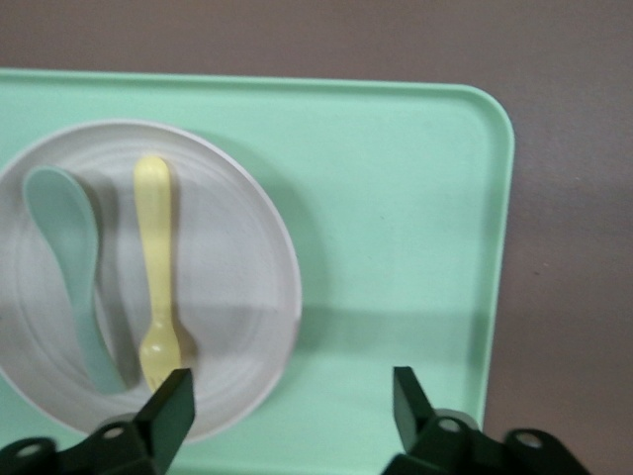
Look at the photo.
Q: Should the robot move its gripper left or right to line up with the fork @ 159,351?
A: left
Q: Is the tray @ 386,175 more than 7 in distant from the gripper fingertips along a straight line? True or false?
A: False
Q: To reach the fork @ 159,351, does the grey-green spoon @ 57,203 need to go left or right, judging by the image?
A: right
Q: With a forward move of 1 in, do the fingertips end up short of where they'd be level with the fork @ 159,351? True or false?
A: True
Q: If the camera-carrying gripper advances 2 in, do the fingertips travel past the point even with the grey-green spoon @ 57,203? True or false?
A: False
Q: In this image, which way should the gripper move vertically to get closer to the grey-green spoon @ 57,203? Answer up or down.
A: up
